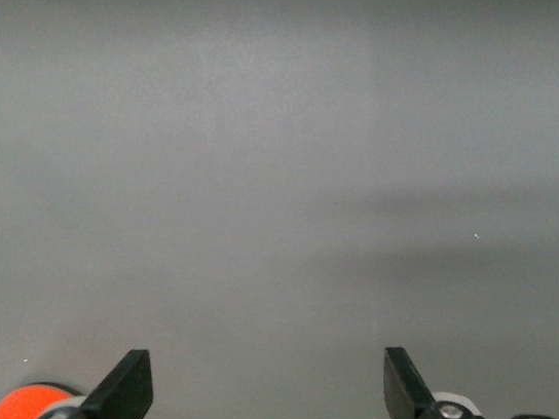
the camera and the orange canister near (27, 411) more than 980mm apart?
No.

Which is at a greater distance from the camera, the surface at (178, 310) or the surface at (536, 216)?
The surface at (178, 310).

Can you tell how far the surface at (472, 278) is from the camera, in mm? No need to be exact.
About 529mm.

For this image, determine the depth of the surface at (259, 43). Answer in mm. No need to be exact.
About 499mm.

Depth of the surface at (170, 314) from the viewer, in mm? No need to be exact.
About 598mm.

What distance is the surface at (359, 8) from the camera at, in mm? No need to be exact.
About 477mm.

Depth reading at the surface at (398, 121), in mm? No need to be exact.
About 498mm.

